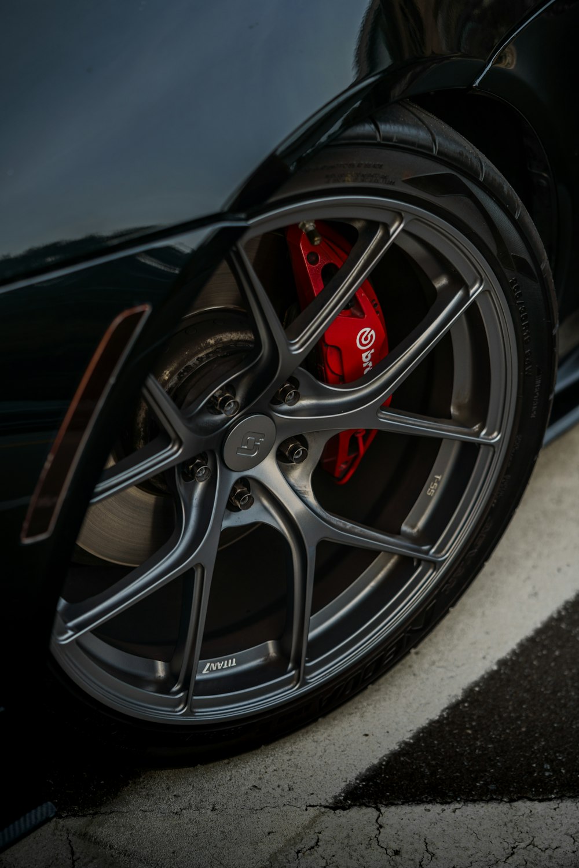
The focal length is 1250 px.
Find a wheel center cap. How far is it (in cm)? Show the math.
Location: (249, 442)
Opposite edges: (228, 467), (269, 418)
Span in the image = √((269 − 228)² + (467 − 418)²) = 64 px
Real span ≈ 6.0 cm
Depth = focal length × real span / span in the image = 1250 × 6.0 / 64 = 117.2 cm
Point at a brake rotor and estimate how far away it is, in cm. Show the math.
Location: (176, 374)
Opposite edges: (109, 562), (231, 275)
Span in the image = √((231 − 109)² + (562 − 275)²) = 312 px
Real span ≈ 30.5 cm
Depth = focal length × real span / span in the image = 1250 × 30.5 / 312 = 122.2 cm
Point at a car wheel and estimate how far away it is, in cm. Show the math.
Location: (316, 451)
Opposite edges: (138, 746), (485, 160)
Span in the image = √((485 − 138)² + (746 − 160)²) = 681 px
Real span ≈ 67.9 cm
Depth = focal length × real span / span in the image = 1250 × 67.9 / 681 = 124.6 cm
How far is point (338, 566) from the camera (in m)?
1.38
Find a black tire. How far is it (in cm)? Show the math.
Location: (530, 321)
Opposite edges: (253, 743), (488, 165)
Span in the image = √((488 − 253)² + (743 − 165)²) = 624 px
Real span ≈ 61.9 cm
Depth = focal length × real span / span in the image = 1250 × 61.9 / 624 = 124.0 cm
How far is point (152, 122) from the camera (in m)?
0.98
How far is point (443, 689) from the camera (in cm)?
141.0
